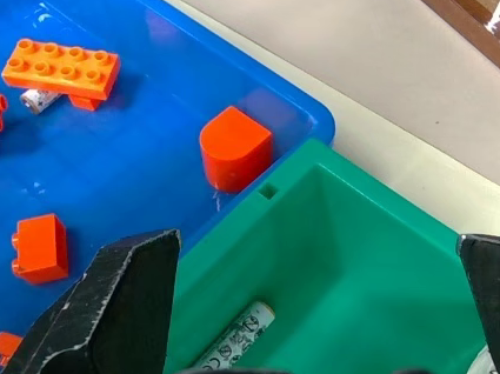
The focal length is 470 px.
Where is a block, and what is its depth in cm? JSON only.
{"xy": [41, 262], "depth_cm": 22.3}
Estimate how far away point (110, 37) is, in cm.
29.4
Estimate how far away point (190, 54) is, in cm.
25.0
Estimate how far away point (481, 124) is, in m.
0.302
